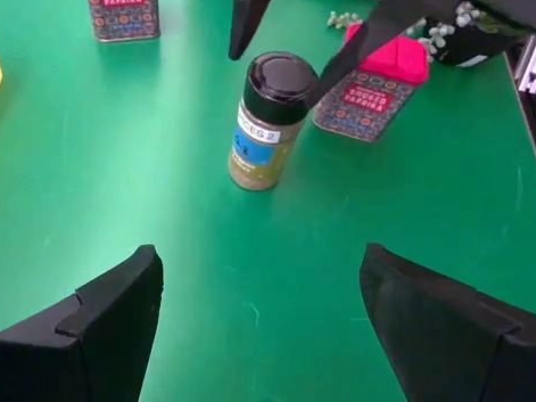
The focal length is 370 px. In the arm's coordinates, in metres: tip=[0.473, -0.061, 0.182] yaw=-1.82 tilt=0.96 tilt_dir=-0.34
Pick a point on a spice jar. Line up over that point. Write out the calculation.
Spice jar: pixel (280, 76)
Going straight down, the gripper lands at: (212, 368)
Error right in the image ≈ 0.026 m
Error up in the image ≈ 0.136 m
Image right, in the arm's axes = (cos(yaw), sin(yaw)) = (cos(-1.82), sin(-1.82)) = (-0.247, -0.969)
Image up, in the arm's axes = (-sin(yaw), cos(yaw)) = (0.969, -0.247)
Move = error right * image right + error up * image up = 0.026 * (-0.247, -0.969) + 0.136 * (0.969, -0.247) = (0.125, -0.059) m
Target = tip + move = (0.473, -0.061) + (0.125, -0.059) = (0.598, -0.120) m
Length of the move = sqrt(0.125^2 + (-0.059)^2) = 0.138 m
Lined up already (within 0.02 m)? 0.138 >= 0.02, so no
